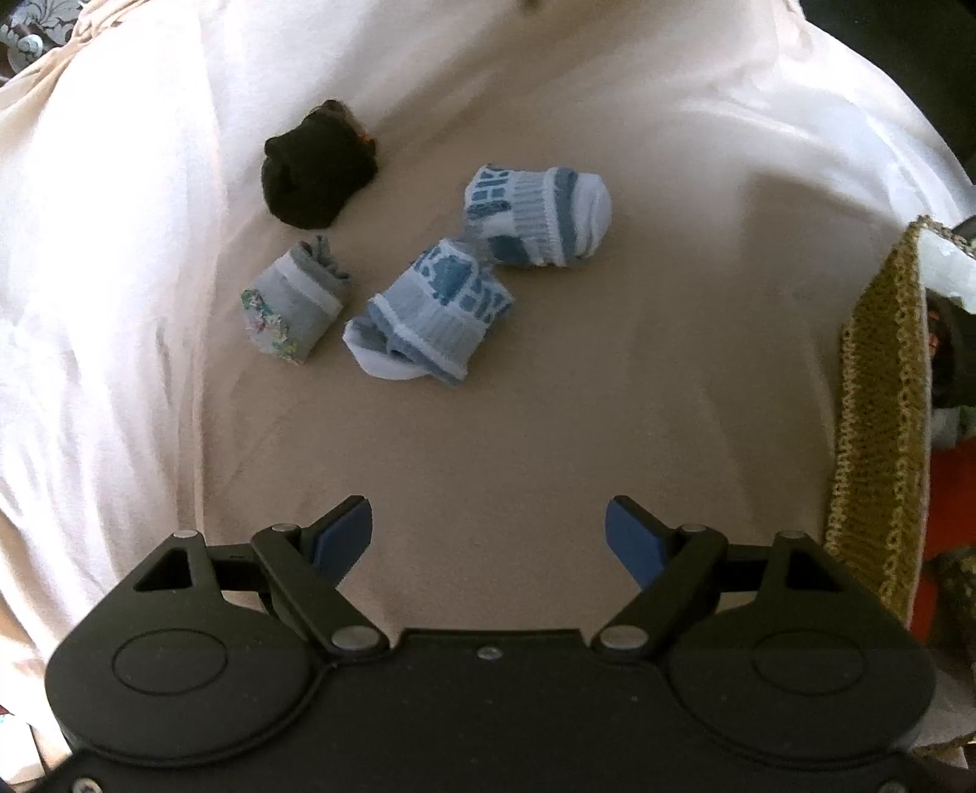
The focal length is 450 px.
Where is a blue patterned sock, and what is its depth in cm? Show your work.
Pixel: (434, 318)
Edges: (374, 376), (492, 273)
Apparent size = sqrt((492 - 374)^2 + (376 - 273)^2) = 157 px
Physical size ≈ 7.3 cm
Depth = focal length * physical size / apparent size = 450 * 7.3 / 157 = 20.9 cm
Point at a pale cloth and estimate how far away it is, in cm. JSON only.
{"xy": [549, 397], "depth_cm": 21.8}
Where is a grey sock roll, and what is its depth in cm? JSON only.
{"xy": [296, 312], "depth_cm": 21.6}
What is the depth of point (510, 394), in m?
0.221
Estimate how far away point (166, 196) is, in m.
0.251
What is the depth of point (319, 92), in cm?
24.2
